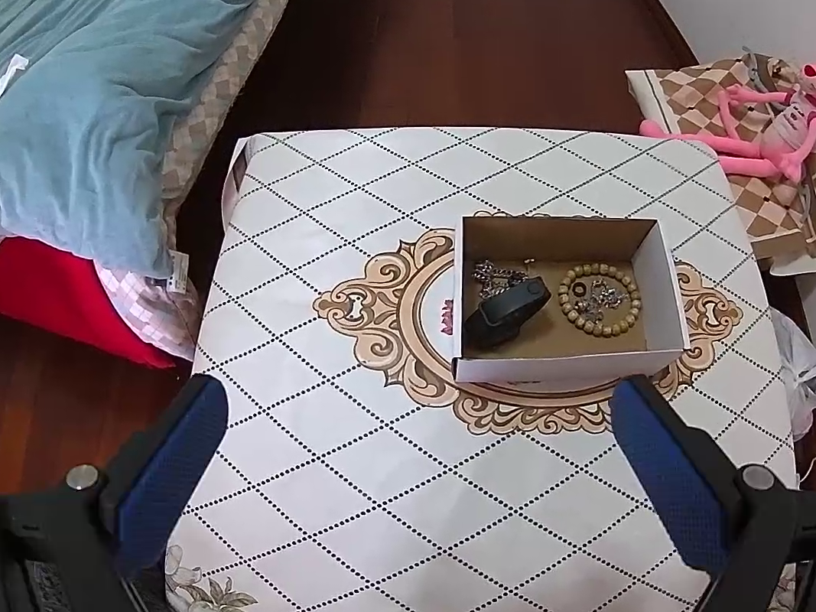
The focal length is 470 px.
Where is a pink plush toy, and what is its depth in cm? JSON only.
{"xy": [779, 150], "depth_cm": 68.6}
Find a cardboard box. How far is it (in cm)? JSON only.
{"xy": [541, 364], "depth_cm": 32.5}
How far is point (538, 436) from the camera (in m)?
0.351
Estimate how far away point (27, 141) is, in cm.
36.3
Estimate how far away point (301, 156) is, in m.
0.520
